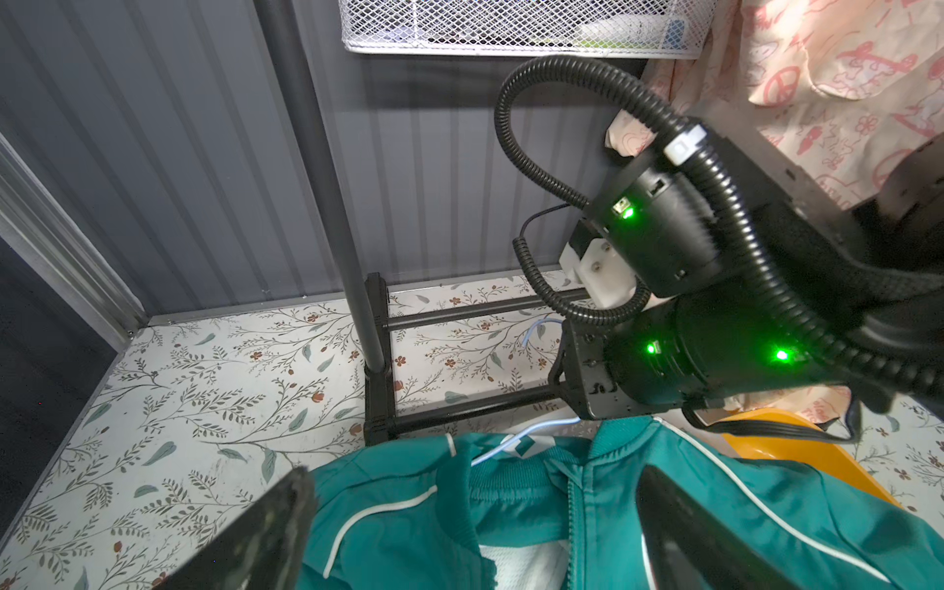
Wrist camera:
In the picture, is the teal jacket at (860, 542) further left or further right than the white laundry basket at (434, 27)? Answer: right
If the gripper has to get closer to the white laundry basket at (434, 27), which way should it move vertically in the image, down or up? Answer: up
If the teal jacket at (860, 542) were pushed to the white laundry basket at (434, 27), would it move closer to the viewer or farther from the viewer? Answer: farther
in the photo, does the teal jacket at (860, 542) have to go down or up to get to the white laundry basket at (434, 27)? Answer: up
